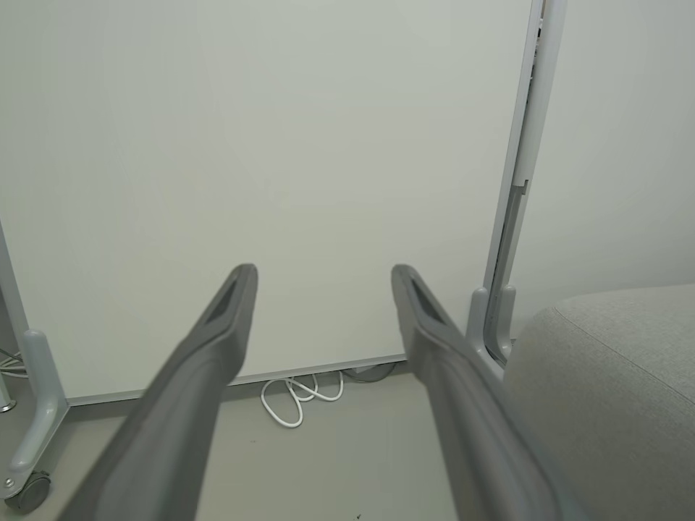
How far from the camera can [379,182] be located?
2.317 ft

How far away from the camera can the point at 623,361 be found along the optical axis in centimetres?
46.9

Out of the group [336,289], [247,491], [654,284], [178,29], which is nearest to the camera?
[178,29]

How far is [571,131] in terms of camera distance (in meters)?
0.774

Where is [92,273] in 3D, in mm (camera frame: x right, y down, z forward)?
(-466, 25, 624)

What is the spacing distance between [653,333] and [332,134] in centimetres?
58.0

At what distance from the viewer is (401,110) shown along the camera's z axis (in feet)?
2.175

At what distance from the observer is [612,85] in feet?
2.479

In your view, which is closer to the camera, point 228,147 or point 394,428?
point 228,147

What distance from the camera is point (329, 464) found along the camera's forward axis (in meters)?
0.685

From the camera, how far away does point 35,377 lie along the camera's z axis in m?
0.646

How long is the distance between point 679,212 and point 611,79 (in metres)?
0.469

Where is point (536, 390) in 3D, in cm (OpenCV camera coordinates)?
(30.9, 21.3, 59.0)

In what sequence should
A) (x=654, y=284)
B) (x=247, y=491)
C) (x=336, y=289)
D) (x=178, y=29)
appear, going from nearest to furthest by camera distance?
(x=178, y=29) < (x=247, y=491) < (x=336, y=289) < (x=654, y=284)

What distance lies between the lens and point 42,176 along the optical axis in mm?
547

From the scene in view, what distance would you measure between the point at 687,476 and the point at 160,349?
81.9 cm

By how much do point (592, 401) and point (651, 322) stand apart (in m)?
0.147

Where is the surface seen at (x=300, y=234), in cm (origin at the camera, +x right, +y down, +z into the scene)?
(-9.2, -5.3, 70.2)

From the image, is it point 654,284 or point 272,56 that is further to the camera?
point 654,284

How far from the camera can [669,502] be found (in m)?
0.384

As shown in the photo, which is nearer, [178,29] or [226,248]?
[178,29]

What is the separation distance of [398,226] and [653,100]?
66.9 cm

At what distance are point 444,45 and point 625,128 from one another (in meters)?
0.500
